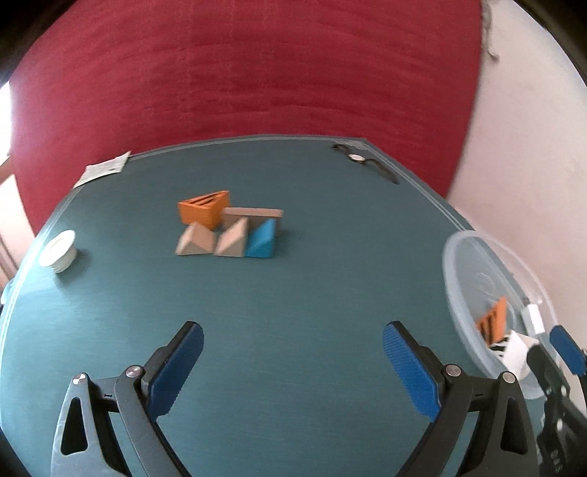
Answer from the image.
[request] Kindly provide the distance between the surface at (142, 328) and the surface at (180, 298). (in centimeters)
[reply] about 4 cm
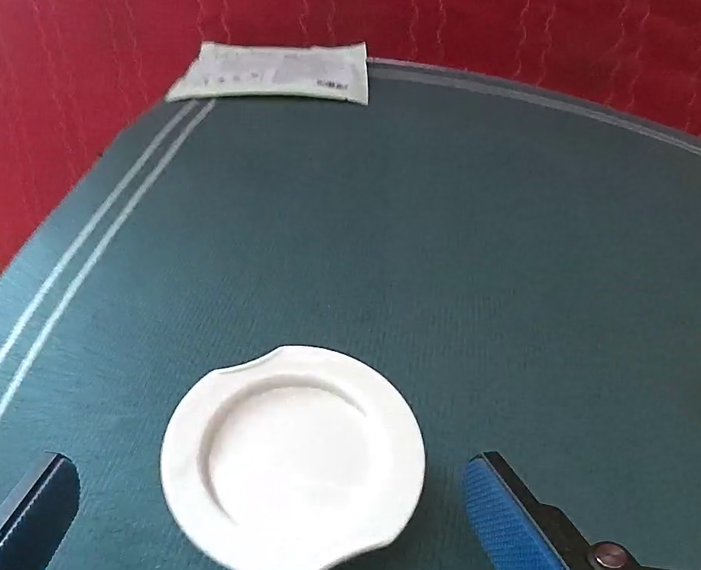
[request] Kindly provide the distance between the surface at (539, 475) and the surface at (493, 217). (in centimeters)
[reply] about 13 cm
